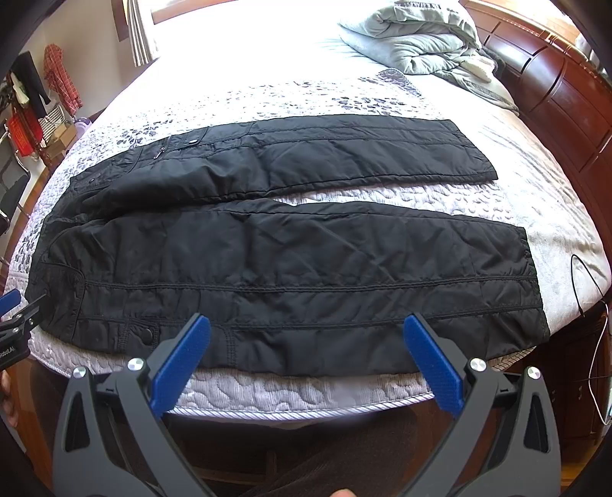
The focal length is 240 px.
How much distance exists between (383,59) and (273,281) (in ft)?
3.130

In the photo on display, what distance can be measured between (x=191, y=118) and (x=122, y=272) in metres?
0.433

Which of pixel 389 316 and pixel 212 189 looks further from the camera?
pixel 212 189

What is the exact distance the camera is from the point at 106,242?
0.254 meters

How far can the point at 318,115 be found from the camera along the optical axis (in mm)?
400

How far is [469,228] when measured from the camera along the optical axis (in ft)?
0.900

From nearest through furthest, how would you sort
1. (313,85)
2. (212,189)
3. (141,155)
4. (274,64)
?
(212,189) < (141,155) < (313,85) < (274,64)

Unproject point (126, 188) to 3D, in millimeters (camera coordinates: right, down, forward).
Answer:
(-279, -96, 272)

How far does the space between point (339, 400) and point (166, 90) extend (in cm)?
105.7

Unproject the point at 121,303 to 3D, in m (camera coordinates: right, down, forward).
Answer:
(-0.239, 0.067, 0.226)

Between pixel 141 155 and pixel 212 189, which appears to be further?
pixel 141 155

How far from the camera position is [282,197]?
0.312 meters

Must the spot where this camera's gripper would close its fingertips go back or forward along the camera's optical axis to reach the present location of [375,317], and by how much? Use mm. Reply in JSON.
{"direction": "forward", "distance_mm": 102}

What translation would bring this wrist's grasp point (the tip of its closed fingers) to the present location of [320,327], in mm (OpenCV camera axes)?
(12, 40, 100)

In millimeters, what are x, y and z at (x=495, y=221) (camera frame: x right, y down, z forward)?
(305, -49, 288)

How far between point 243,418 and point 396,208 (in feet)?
1.011

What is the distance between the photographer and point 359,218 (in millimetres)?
282

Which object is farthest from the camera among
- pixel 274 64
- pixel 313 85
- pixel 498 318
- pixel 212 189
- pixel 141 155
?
pixel 274 64

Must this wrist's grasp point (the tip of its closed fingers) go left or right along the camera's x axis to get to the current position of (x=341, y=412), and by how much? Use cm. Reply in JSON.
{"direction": "right", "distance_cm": 3.3}

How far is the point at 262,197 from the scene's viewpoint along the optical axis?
1.016 feet

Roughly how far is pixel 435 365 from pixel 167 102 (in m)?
0.904

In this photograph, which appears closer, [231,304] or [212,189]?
[231,304]

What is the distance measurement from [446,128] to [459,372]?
0.516 meters

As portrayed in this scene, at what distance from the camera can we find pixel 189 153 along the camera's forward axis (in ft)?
1.112

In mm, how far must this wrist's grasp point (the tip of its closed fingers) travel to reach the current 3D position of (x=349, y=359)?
114

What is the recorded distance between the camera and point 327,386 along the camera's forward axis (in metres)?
0.207

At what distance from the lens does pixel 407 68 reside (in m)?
0.619
